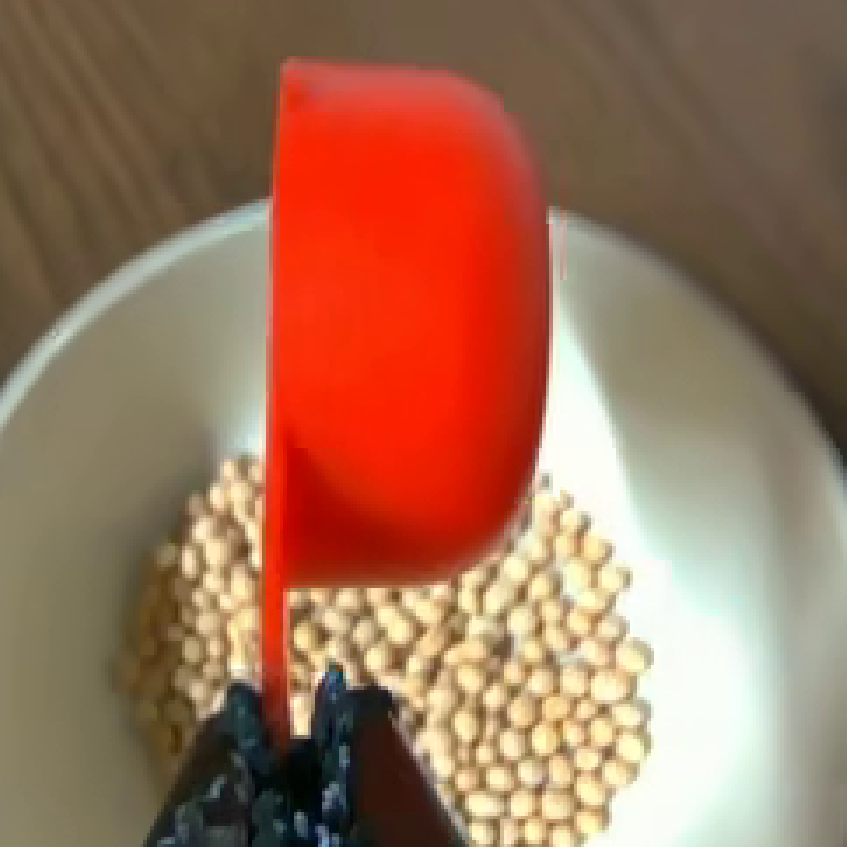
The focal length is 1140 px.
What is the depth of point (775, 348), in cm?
31.2
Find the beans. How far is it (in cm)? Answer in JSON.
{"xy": [509, 656], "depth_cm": 24.9}
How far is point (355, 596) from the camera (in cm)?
25.7
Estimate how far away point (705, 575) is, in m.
0.231
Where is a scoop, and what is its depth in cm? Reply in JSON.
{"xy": [393, 316], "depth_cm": 10.8}
